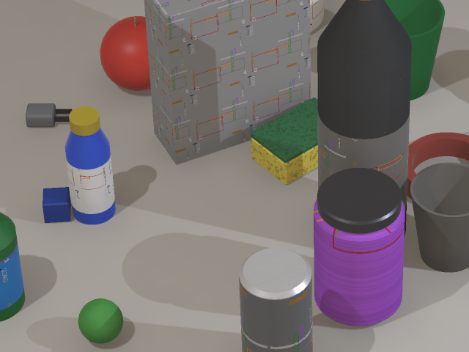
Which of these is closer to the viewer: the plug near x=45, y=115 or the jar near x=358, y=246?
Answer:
jar
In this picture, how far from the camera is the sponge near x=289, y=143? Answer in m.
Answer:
2.10
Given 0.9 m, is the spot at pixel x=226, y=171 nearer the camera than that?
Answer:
no
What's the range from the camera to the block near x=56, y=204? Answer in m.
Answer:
2.06
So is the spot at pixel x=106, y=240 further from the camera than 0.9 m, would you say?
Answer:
yes
